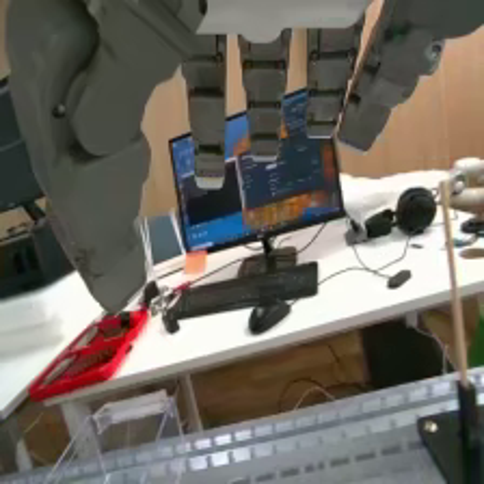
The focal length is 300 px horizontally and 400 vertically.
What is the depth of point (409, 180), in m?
1.016
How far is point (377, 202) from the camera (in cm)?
99.2
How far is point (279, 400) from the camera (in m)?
1.645
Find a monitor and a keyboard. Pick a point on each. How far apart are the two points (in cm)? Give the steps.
Monitor: at (256, 199), depth ≈ 98.5 cm
Keyboard: at (299, 281), depth ≈ 78.9 cm
Difference across the image ≈ 21.4 cm
Depth difference = 98.5 - 78.9 = 19.6 cm
Straight-line distance = √(difference across the image² + depth difference²) = √(21.4² + 19.6²) = 29.0 cm
